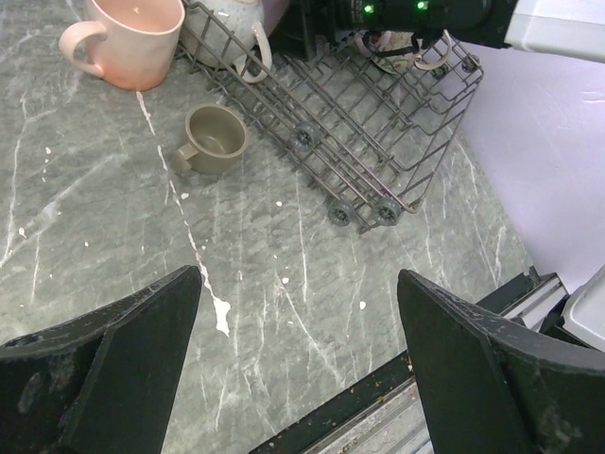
Compare the depth of the peach cup at <128, 39> and the rack at <378, 142>; which is closer to the camera?

peach cup

Which one is more distant from the lens: point <535, 398> or point <558, 331>?

point <558, 331>

Find the depth of the olive cup at <216, 137>. Measure in m. Digits only.

0.42

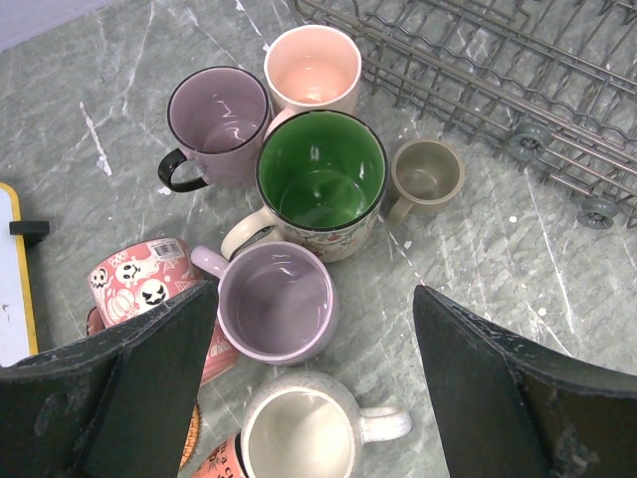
Compare the depth of point <619, 289> and point <91, 449>; which is closer to the camera?

point <91, 449>

Which one is more distant from the lens: point <100, 457> or point <535, 182>?

point <535, 182>

Find the depth of point <551, 390>. Measure in m. Digits only.

0.07

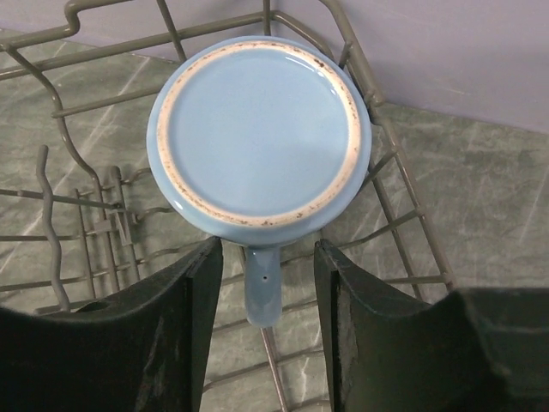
Compare the depth of the light blue mug at <262, 130> and point <52, 16>; which is closer to the camera?

light blue mug at <262, 130>

Find the depth of point <99, 241>. Measure in m. Digits only.

0.23

